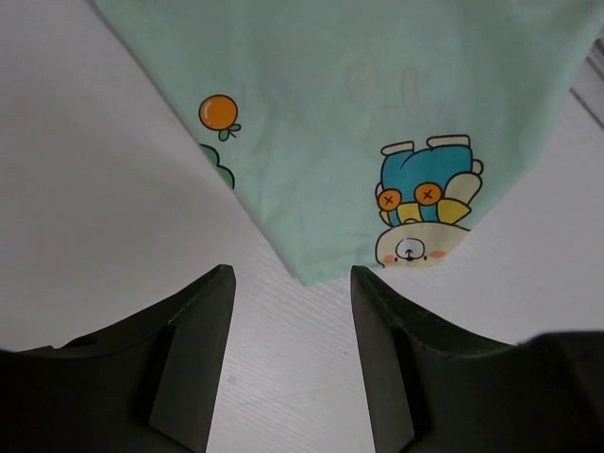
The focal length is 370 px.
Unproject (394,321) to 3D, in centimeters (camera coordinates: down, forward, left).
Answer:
(2.1, 8.7, -2.1)

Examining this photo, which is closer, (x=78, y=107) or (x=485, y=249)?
(x=78, y=107)

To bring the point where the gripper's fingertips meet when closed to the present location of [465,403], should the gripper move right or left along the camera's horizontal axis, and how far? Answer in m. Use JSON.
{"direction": "right", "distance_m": 0.029}

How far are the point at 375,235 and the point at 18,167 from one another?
20.6 centimetres

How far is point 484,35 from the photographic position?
0.634ft

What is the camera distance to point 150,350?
7.1 centimetres

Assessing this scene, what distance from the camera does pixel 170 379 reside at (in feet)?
0.26

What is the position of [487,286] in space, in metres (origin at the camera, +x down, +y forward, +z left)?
(0.041, 0.273, -0.136)

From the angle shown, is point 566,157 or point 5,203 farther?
point 566,157

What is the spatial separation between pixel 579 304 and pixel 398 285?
16.5 centimetres

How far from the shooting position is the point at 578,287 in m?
0.29

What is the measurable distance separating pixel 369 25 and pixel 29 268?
0.762 ft

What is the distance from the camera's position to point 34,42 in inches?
7.10

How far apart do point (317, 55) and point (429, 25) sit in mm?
63

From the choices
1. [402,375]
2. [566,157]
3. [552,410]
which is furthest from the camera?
[566,157]

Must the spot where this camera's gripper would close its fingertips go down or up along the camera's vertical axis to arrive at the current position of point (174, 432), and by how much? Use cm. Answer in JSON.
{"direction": "down", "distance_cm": 2.9}

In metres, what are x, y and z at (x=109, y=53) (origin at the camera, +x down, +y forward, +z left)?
(-0.092, 0.188, 0.101)

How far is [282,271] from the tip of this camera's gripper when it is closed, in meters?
0.09

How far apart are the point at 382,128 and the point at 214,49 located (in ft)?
0.34

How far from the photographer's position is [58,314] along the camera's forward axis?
0.21 m

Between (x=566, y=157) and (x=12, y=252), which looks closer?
(x=12, y=252)

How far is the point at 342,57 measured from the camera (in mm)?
210

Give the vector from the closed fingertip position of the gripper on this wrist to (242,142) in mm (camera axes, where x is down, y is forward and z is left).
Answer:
(-67, 61, 30)

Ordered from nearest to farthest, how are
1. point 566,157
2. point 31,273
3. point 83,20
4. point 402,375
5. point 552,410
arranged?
1. point 552,410
2. point 402,375
3. point 83,20
4. point 31,273
5. point 566,157

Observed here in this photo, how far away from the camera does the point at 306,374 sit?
25.8 centimetres

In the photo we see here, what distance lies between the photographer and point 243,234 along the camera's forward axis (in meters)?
0.23

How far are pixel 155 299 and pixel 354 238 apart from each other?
0.425ft
